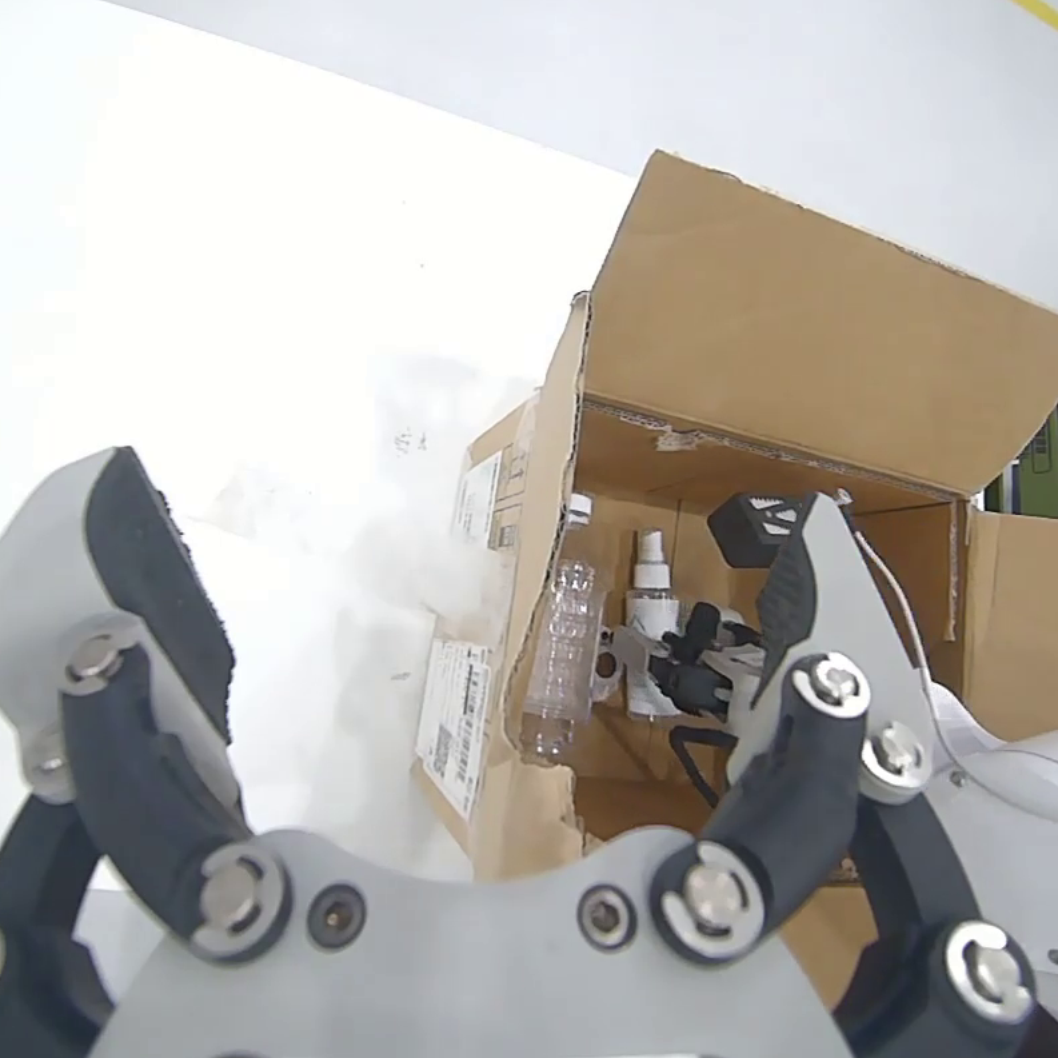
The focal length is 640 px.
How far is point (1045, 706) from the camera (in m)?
0.372
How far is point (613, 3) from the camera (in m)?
1.371
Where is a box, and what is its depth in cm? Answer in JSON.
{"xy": [749, 342], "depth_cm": 32.6}
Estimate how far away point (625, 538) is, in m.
0.501
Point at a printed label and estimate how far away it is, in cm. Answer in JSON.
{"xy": [458, 679], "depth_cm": 36.7}
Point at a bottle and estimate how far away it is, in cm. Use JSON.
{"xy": [559, 694], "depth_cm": 42.0}
